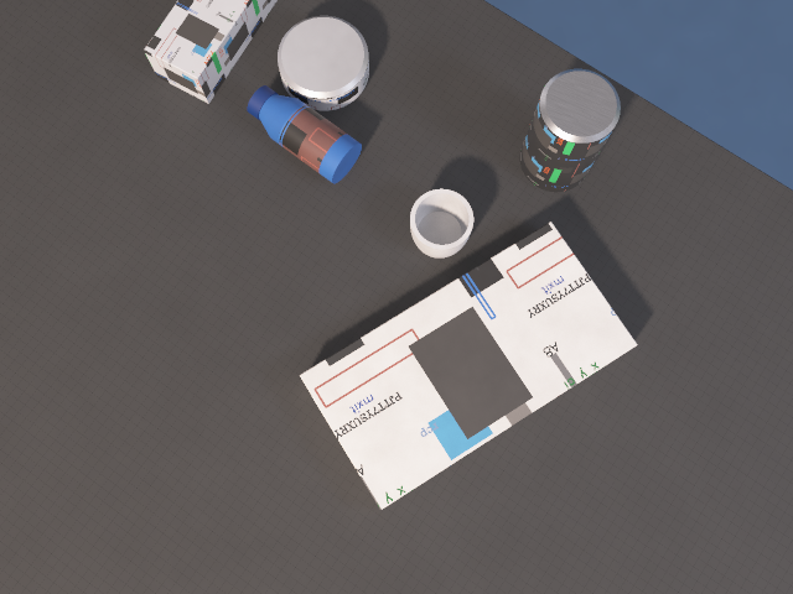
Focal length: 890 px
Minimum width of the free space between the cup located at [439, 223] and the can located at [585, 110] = 70 millimetres
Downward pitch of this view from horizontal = 76 degrees
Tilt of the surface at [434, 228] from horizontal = 0 degrees
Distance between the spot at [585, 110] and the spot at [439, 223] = 173 millimetres
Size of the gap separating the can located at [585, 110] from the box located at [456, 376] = 39 millimetres
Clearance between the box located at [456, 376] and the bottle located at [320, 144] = 139 millimetres
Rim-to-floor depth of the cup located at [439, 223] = 39 millimetres
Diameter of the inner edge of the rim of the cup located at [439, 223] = 48 millimetres
